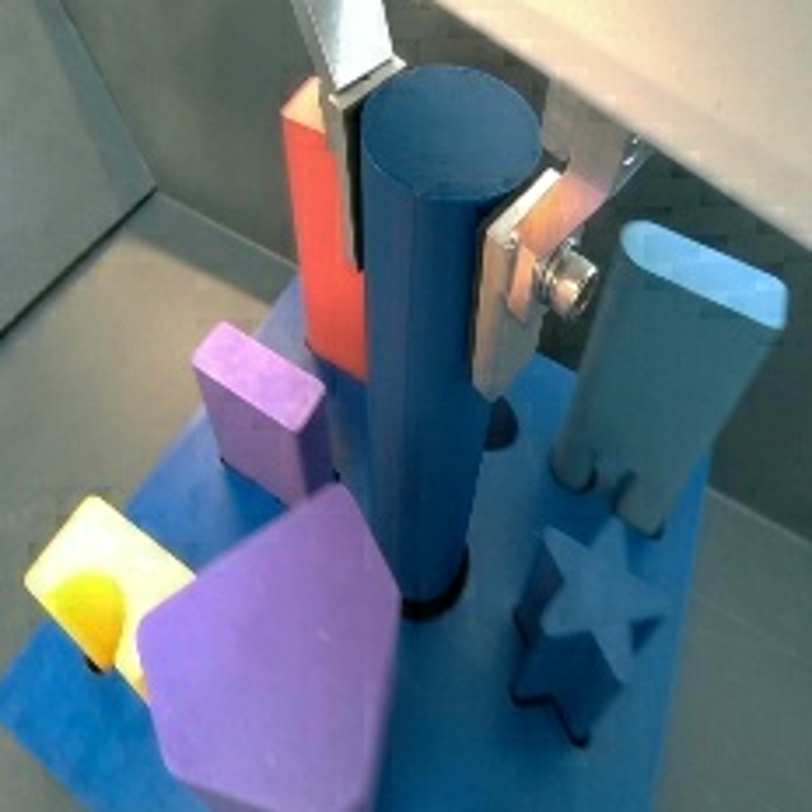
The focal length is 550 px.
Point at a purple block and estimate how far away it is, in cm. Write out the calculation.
Position in the image: (267, 677)
Endpoints: (145, 668), (393, 668)
Size in the image = 393 − 145 = 248 px
True size ≈ 5.1 cm
Depth = focal length × true size / size in the image = 550 × 5.1 / 248 = 11.3 cm
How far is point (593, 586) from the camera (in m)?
0.178
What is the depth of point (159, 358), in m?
0.344
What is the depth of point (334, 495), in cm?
13.2
